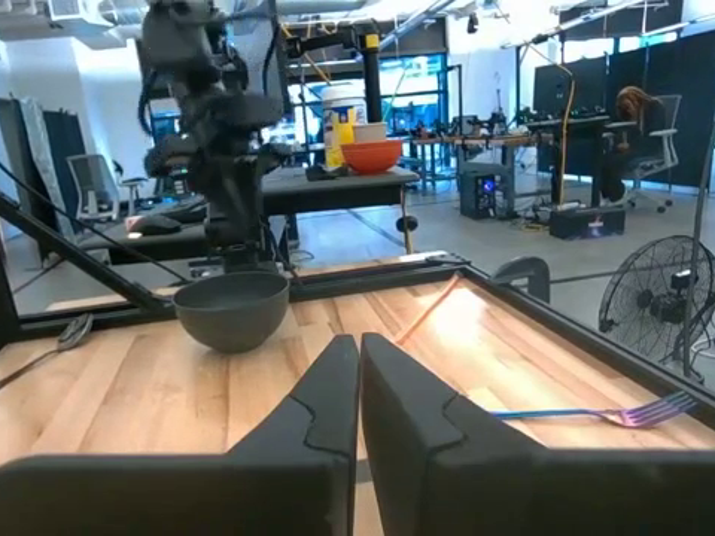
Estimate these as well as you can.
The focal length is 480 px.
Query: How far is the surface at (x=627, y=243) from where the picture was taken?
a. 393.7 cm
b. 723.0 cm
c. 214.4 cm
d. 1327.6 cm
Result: a.
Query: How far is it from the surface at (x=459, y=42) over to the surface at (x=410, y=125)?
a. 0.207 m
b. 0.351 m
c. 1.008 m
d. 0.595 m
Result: c.
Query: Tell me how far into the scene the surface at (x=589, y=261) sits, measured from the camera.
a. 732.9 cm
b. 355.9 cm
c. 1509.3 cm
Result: b.
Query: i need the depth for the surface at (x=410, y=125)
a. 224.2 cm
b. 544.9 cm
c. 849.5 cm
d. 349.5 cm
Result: b.
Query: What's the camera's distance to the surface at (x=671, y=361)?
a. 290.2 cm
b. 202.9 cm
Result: b.
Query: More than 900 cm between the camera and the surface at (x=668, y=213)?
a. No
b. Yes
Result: a.
